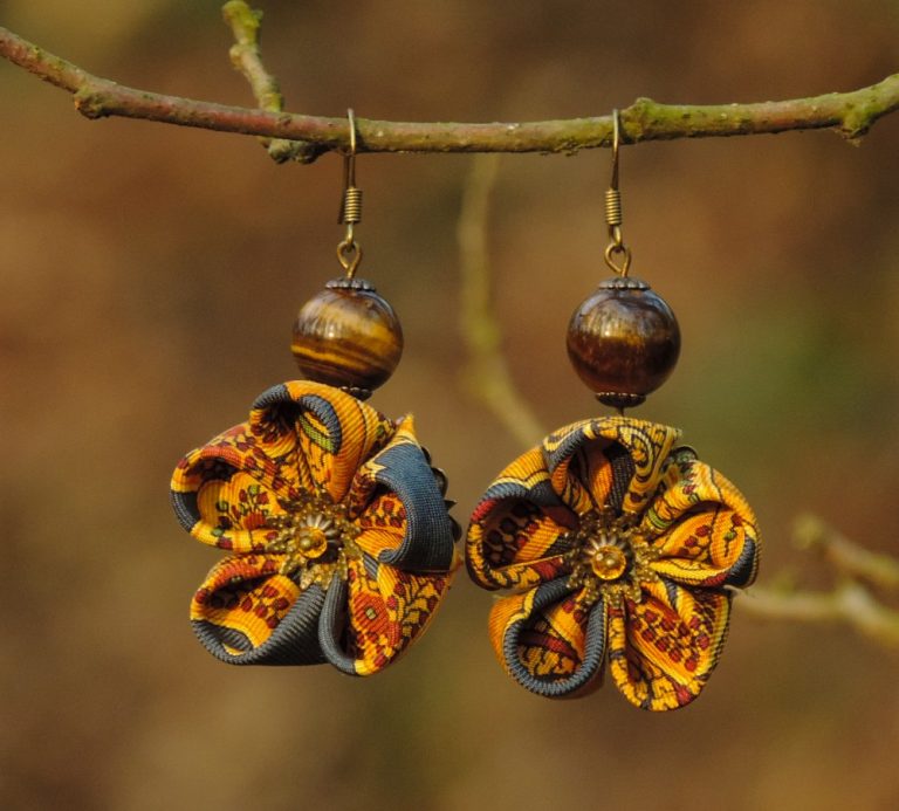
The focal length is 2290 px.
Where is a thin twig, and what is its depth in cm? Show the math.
Position in the image: (481, 311)
Edges: (474, 157), (521, 442)
Size in pixels = sqrt((521 - 474)^2 + (442 - 157)^2) = 289 px
Real size: about 5.1 cm
Depth = focal length * real size / size in pixels = 2290 * 5.1 / 289 = 40.4 cm
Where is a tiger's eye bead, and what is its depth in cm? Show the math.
Position in the image: (623, 342)
Edges: (622, 407), (625, 276)
Size in pixels = sqrt((625 - 622)^2 + (407 - 276)^2) = 131 px
Real size: about 1.6 cm
Depth = focal length * real size / size in pixels = 2290 * 1.6 / 131 = 28.0 cm
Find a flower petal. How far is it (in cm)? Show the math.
Position in the image: (404, 504)
Edges: (384, 446), (427, 571)
Size in pixels = sqrt((427 - 384)^2 + (571 - 446)^2) = 132 px
Real size: about 1.6 cm
Depth = focal length * real size / size in pixels = 2290 * 1.6 / 132 = 27.8 cm
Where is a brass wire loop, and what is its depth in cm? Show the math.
Position in the image: (350, 206)
Edges: (349, 277), (351, 108)
Size in pixels = sqrt((351 - 349)^2 + (277 - 108)^2) = 169 px
Real size: about 2.1 cm
Depth = focal length * real size / size in pixels = 2290 * 2.1 / 169 = 28.5 cm
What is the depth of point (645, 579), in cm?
27.6
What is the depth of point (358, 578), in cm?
27.8
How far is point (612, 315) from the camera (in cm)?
27.4
